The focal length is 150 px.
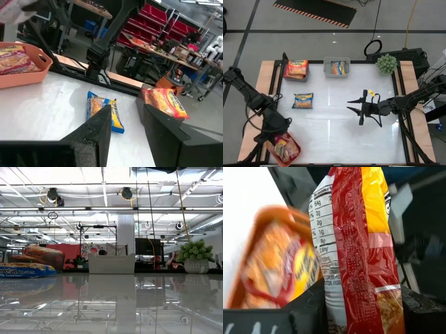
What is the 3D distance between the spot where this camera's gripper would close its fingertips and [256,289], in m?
0.158

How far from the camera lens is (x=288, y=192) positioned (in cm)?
32.2

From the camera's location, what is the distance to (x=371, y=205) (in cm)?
6.2

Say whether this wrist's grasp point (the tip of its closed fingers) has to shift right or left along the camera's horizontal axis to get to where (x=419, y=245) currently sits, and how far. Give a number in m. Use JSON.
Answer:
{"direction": "right", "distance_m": 0.237}

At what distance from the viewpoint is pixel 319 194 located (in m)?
0.072

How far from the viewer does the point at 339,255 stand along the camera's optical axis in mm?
64

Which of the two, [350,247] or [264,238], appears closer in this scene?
[350,247]

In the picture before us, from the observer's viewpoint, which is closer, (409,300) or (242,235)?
(409,300)

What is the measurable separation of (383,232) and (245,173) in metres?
0.304

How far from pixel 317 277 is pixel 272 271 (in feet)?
0.260

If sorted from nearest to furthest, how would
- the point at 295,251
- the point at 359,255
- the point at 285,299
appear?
1. the point at 359,255
2. the point at 285,299
3. the point at 295,251

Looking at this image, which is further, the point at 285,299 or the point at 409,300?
the point at 285,299

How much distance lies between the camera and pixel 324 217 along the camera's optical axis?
0.069 m

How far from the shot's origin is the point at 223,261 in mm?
241

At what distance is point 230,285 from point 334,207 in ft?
0.831

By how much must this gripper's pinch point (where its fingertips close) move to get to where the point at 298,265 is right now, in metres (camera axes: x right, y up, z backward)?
(-0.070, -0.003, -0.125)

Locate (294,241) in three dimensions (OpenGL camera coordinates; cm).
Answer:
(-6.4, 1.4, -24.2)

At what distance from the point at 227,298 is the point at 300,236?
0.492 ft

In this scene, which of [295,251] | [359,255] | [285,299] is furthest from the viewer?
[295,251]

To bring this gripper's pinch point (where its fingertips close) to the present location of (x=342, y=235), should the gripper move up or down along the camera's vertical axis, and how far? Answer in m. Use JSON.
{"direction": "up", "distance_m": 0.026}

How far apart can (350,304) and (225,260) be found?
256 mm

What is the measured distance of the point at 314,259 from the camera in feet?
0.868

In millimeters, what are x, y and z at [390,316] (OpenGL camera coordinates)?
(22, -26, -57)

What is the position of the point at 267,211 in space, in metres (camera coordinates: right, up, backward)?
(-0.097, 0.057, -0.224)

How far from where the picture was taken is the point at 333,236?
0.066 meters

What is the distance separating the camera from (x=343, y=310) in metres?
0.062
